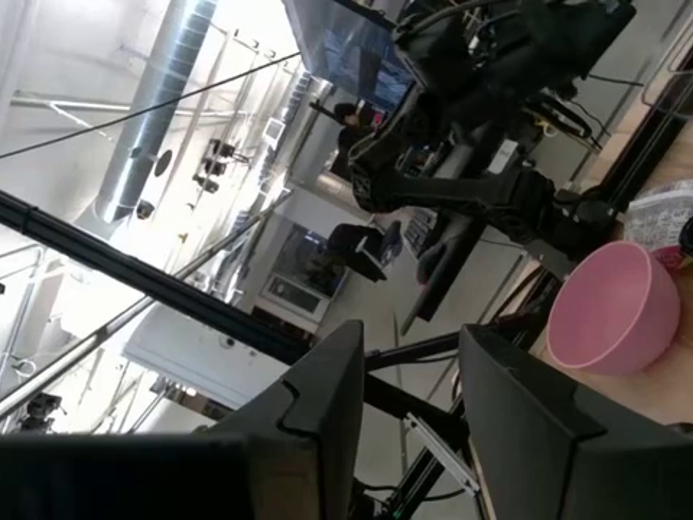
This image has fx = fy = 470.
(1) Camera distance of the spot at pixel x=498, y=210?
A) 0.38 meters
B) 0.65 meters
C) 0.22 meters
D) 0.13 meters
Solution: B)
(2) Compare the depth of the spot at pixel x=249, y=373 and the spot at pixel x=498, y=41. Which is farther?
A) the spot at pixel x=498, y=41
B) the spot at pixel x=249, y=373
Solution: B)
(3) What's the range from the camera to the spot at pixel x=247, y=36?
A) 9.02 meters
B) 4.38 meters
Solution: B)
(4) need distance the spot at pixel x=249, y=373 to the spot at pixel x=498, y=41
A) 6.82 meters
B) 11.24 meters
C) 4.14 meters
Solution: C)
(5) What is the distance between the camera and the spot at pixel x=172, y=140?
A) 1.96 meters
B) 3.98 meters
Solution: B)
